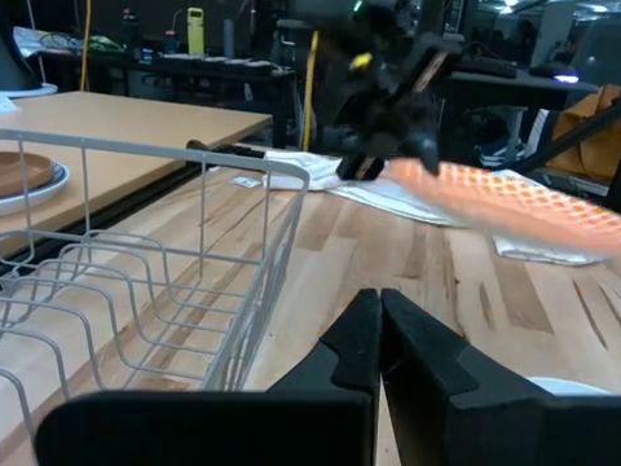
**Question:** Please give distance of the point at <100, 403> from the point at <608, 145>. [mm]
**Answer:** 1846 mm

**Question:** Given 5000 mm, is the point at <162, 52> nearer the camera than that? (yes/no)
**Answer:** Yes

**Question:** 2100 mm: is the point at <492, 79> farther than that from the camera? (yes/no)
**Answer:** No

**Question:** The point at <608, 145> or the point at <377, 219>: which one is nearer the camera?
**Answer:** The point at <377, 219>

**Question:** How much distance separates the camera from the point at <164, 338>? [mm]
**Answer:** 380 mm

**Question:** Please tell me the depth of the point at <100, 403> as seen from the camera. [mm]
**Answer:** 35 mm

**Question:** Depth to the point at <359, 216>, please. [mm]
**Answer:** 664 mm

